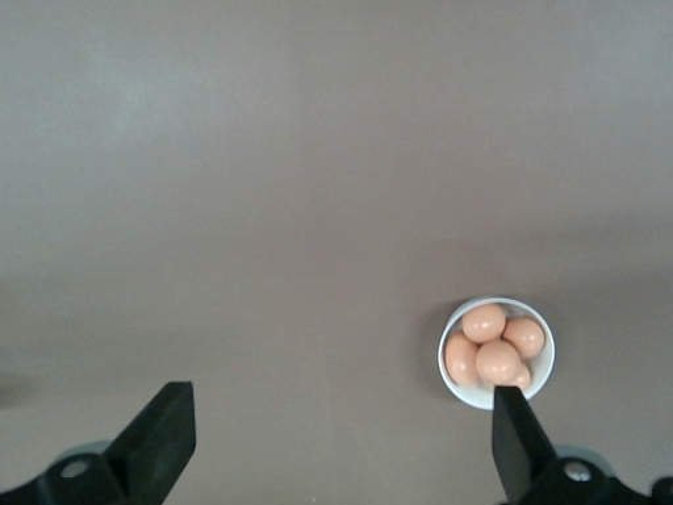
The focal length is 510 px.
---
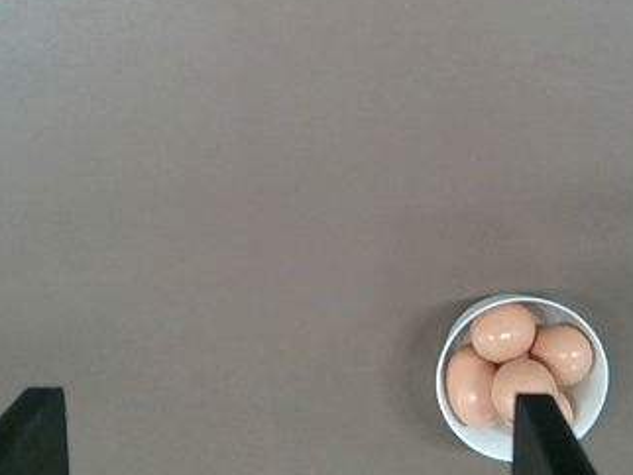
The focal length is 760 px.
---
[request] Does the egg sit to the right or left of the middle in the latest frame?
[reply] right
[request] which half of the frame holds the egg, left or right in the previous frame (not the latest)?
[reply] right
